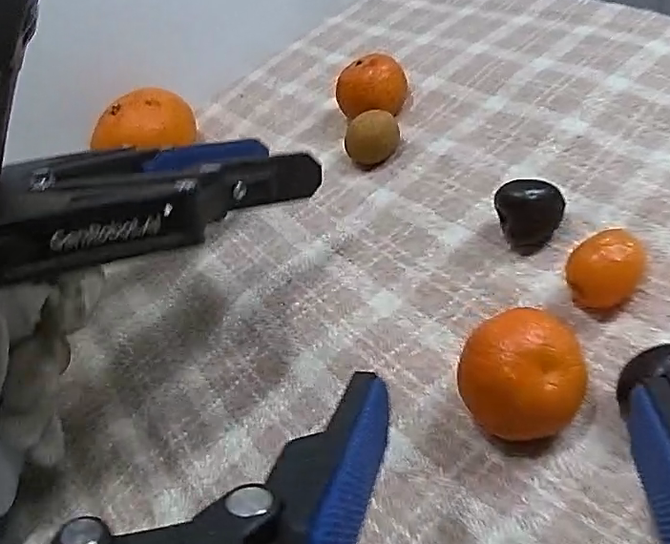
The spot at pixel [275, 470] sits 9 cm from the camera.
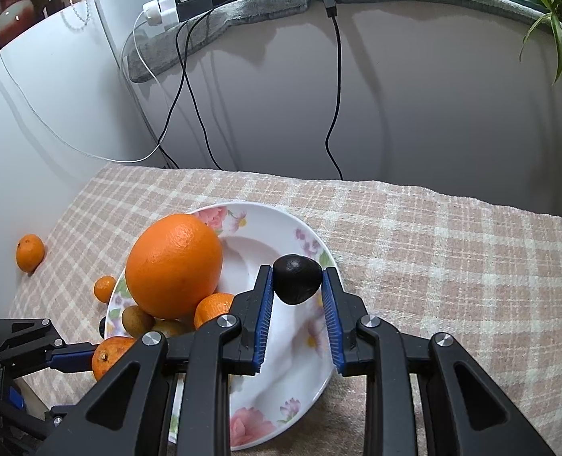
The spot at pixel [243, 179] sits 27 cm from the camera.
